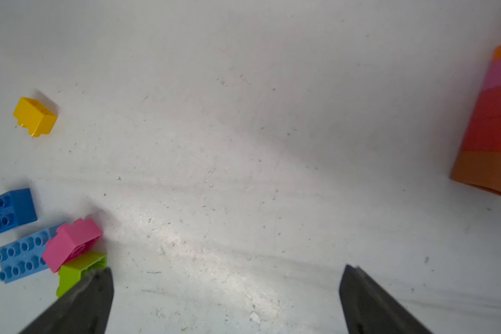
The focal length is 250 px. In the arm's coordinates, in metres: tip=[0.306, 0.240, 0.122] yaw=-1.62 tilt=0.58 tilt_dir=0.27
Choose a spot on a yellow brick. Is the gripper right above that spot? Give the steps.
Yellow brick: pixel (34, 117)
Spot straight below the gripper: (254, 221)
Offset right in the image ≈ -0.199 m
Offset up in the image ≈ 0.080 m
Image right, in the arm's axes = (cos(yaw), sin(yaw)) = (cos(-1.62), sin(-1.62)) = (-0.049, -0.999)
Image up, in the arm's axes = (-sin(yaw), cos(yaw)) = (0.999, -0.049)
Move = offset right · image right + offset up · image up = -0.199 · (-0.049, -0.999) + 0.080 · (0.999, -0.049) = (0.090, 0.195) m
New position = tip + move = (0.306, 0.240) + (0.090, 0.195) = (0.396, 0.435) m
Length of the move = √(0.090² + 0.195²) = 0.215 m
Lined up (within 0.02 m)? 0.215 ≥ 0.02, so no
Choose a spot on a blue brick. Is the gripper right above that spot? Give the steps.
Blue brick: pixel (16, 256)
Spot straight below the gripper: (254, 221)
Offset right in the image ≈ -0.212 m
Offset up in the image ≈ -0.036 m
Image right, in the arm's axes = (cos(yaw), sin(yaw)) = (cos(-1.62), sin(-1.62)) = (-0.049, -0.999)
Image up, in the arm's axes = (-sin(yaw), cos(yaw)) = (0.999, -0.049)
Move = offset right · image right + offset up · image up = -0.212 · (-0.049, -0.999) + (-0.036) · (0.999, -0.049) = (-0.026, 0.214) m
New position = tip + move = (0.306, 0.240) + (-0.026, 0.214) = (0.280, 0.454) m
Length of the move = √((-0.026)² + 0.214²) = 0.216 m
Lined up (within 0.02 m)? 0.216 ≥ 0.02, so no
